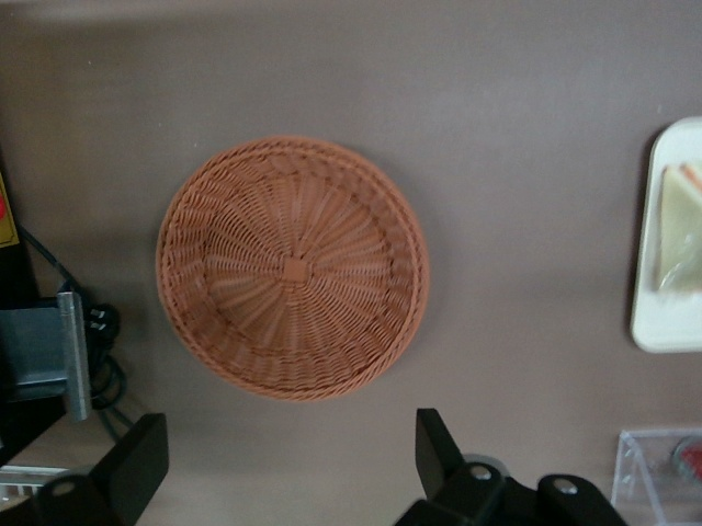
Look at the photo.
<question>Point to the sandwich.</question>
<answer>(x=679, y=236)</answer>
<question>Taking depth into account, what's the distance between the surface at (x=675, y=159) and the tray seen at (x=648, y=318) (inches)? Use a full sentence.</question>
<answer>Measured point to point, the surface at (x=675, y=159) and the tray seen at (x=648, y=318) are 7.3 inches apart.</answer>
<question>How far does the basket seen at (x=292, y=266) lie from the point of view of this shot (inches)? Use a full sentence.</question>
<answer>Along the camera's viewing axis, the basket seen at (x=292, y=266) is 19.6 inches out.</answer>
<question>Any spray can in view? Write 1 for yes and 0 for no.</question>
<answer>0</answer>
